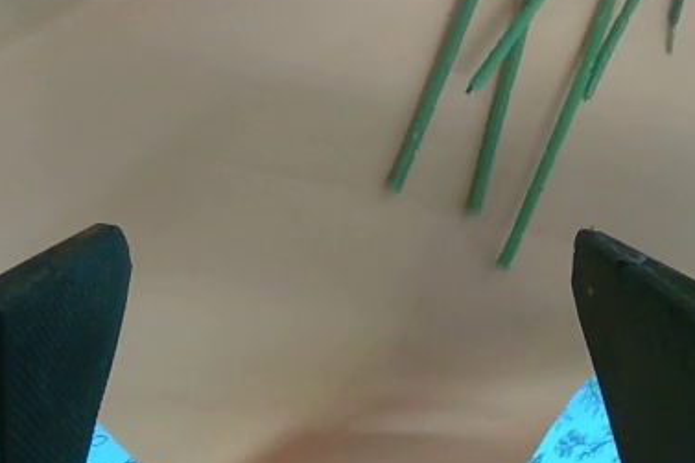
Suppose a sheet of paper hides the photo's right half. Would most of the green stems at pixel (x=509, y=76) be hidden?
yes

Where would you grab the green stems at pixel (x=509, y=76), its left or right side, to pull it out toward the nearest side edge of the image?
right

